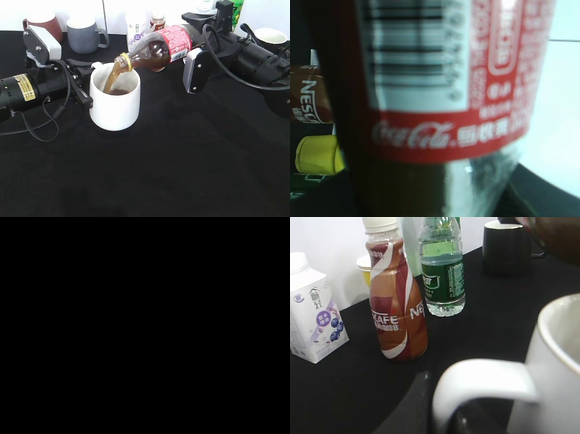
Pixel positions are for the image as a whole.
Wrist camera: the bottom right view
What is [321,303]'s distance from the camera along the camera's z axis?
0.319 metres

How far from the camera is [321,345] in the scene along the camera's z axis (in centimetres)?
32.8

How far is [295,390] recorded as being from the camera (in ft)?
0.943

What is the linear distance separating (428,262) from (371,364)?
0.152 metres

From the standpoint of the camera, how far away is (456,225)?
356 millimetres

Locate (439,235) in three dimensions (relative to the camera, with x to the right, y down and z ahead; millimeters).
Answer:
(5, -115, 344)

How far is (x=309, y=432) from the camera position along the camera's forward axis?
0.781 ft

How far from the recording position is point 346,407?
25.8 cm

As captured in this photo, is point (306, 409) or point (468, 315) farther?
point (468, 315)

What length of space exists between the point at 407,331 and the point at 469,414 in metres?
0.212

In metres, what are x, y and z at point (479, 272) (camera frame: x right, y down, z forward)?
(0.085, -0.103, 0.527)

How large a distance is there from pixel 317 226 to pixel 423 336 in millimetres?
238

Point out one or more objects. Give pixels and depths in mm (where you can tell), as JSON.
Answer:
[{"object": "white milk carton", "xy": [305, 315], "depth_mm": 305}, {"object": "green-labelled water bottle", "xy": [443, 262]}, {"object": "Nescafe bottle", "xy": [395, 301], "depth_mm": 272}]

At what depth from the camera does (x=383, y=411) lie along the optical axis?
24.7 centimetres

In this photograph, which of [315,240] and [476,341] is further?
[315,240]

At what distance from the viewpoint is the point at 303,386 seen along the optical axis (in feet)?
0.957

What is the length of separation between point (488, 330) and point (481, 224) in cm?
41.5
